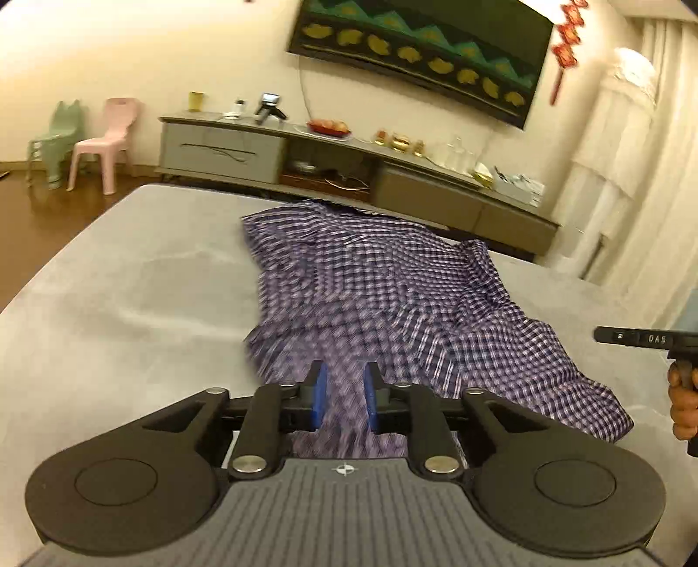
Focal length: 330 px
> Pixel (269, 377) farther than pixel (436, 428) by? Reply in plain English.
Looks like 160 mm.
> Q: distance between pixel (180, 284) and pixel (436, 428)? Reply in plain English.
I get 305 mm.
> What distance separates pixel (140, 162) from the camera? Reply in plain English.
About 1638 mm from the camera.
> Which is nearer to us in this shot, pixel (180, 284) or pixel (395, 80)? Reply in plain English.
The nearer one is pixel (180, 284).
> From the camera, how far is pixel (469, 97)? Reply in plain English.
Pixel (469, 97) sits about 1504 mm away.
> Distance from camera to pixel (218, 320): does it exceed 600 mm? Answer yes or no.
no
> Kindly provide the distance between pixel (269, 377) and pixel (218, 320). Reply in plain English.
I get 84 mm.
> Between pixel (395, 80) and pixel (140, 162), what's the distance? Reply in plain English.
About 1603 mm apart.
